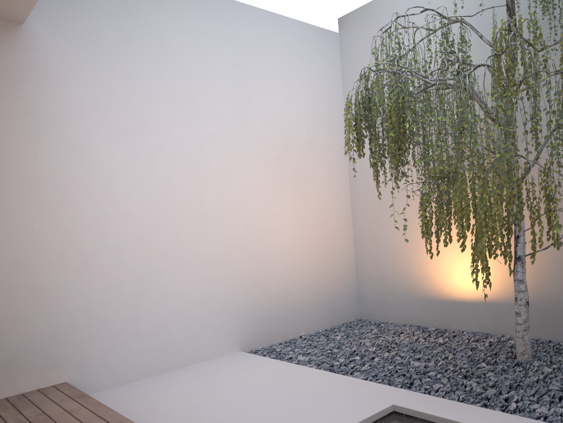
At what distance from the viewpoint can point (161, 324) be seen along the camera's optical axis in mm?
4142

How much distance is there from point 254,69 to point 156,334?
2.53 m

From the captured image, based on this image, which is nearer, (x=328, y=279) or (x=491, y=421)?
(x=491, y=421)

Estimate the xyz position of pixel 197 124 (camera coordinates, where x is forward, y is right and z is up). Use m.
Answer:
(4.45, -0.69, 0.73)

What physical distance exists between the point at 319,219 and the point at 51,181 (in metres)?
2.32

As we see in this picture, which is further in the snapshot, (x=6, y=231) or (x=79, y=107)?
(x=79, y=107)

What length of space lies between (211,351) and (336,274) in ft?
5.01

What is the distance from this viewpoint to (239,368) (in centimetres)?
389

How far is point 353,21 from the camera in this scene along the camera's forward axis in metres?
5.22

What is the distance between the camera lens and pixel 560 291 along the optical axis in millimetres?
3305

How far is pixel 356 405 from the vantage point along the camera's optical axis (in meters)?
2.69

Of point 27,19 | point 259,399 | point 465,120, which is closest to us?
point 465,120

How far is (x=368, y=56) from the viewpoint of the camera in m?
5.05

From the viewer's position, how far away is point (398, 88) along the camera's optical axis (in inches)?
108

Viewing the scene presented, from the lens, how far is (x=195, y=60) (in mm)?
4482

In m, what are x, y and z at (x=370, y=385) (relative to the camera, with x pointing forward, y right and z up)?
(3.00, 0.58, -1.14)

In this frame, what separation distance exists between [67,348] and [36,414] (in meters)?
0.73

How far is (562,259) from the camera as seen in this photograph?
3287 mm

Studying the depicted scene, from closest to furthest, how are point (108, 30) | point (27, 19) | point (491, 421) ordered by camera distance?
point (491, 421)
point (27, 19)
point (108, 30)

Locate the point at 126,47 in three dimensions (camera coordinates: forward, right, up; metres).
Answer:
(4.19, -1.16, 1.25)

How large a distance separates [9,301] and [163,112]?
5.67 feet

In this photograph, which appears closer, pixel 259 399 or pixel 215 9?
pixel 259 399

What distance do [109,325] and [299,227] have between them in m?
1.86
